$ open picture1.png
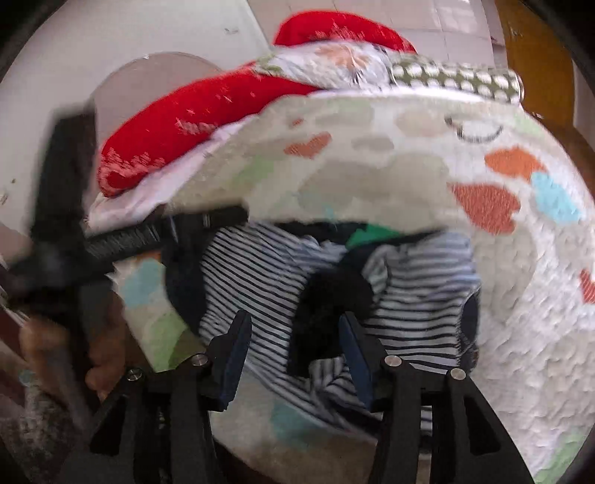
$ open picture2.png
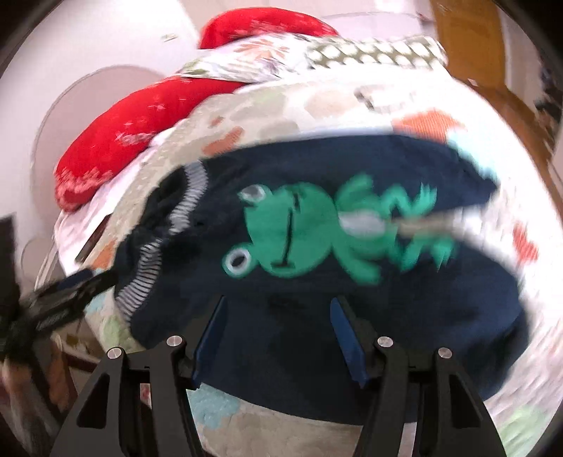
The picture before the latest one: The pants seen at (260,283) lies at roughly 0.208 m from the camera.
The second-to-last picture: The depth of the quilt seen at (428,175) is 0.231 m.
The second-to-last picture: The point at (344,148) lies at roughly 0.326 m from the camera.
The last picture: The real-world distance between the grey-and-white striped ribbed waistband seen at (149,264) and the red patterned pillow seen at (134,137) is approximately 0.641 m.
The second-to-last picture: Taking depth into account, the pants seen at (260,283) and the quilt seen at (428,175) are 0.231 m apart.
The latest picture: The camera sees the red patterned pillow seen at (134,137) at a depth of 0.574 m.
